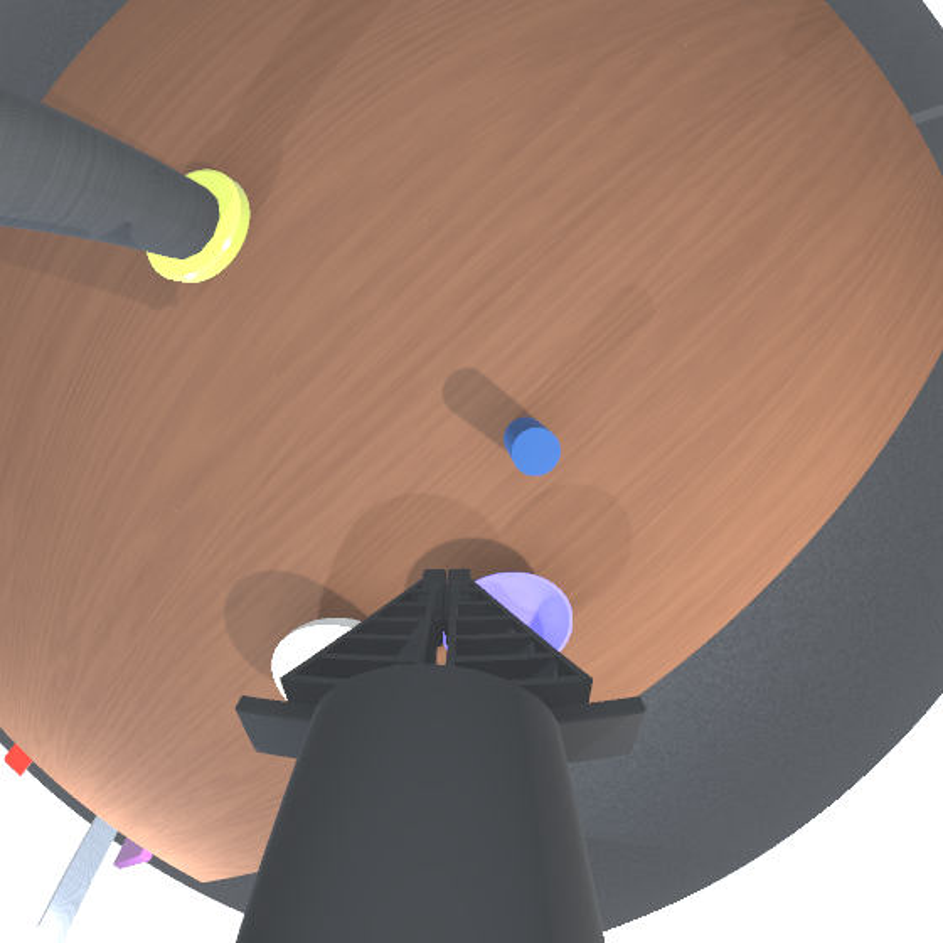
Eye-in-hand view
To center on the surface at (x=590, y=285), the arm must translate right.
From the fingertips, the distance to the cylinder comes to 0.128 m.
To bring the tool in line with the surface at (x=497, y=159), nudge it right.
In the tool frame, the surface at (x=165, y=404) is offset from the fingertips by 0.239 m to the left, 0.060 m up and 0.150 m forward.
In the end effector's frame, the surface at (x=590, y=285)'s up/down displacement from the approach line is 0.139 m up.
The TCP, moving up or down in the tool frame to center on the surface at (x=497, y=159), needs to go 0.234 m up.
